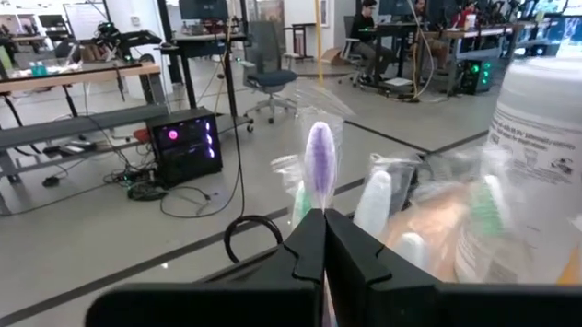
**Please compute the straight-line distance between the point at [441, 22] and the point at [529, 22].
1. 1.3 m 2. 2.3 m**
1

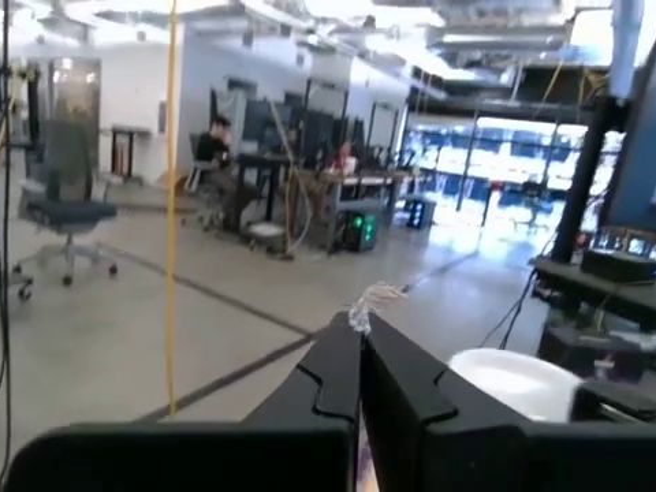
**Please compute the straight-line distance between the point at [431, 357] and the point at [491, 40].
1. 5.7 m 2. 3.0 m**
1

